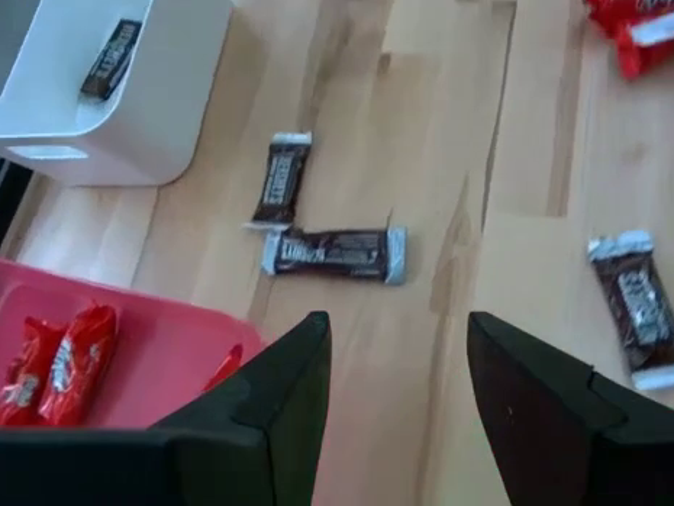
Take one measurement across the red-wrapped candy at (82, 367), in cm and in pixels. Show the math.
Real size ~ 2.9 cm
Endpoints: (55, 356), (100, 375)
Apparent size = sqrt((100 - 55)**2 + (375 - 356)**2) = 49 px
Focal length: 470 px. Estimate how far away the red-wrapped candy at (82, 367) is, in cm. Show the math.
Depth = focal length * real size / apparent size = 470 * 2.9 / 49 = 27.8 cm
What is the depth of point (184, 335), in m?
0.294
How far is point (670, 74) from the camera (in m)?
0.269
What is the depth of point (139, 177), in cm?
32.6
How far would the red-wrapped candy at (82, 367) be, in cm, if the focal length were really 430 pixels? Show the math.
Depth = focal length * real size / apparent size = 430 * 2.9 / 49 = 25.4 cm
